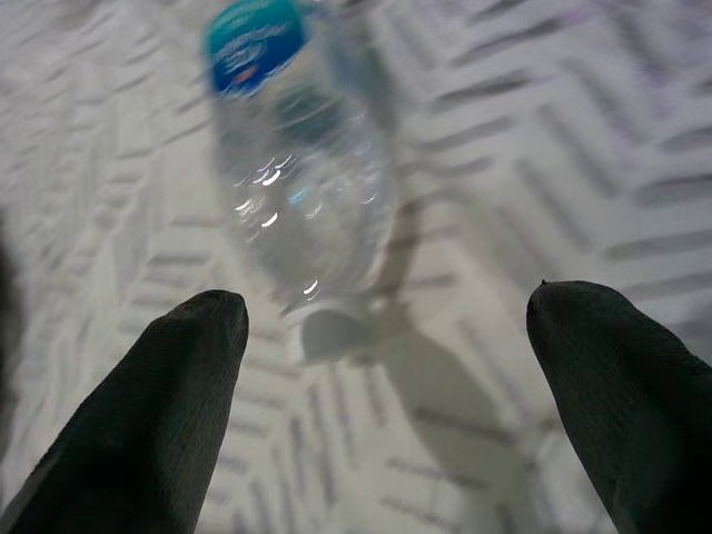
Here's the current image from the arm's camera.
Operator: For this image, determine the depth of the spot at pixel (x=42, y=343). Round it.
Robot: 31 centimetres from the camera.
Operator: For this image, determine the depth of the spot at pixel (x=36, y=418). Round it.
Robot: 30 centimetres from the camera.
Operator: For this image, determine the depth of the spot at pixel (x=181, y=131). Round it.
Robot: 28 centimetres from the camera.
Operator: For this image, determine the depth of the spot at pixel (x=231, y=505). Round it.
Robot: 21 centimetres from the camera.
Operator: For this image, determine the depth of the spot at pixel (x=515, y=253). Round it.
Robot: 17 centimetres from the camera.
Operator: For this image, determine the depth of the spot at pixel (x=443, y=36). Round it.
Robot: 20 centimetres from the camera.
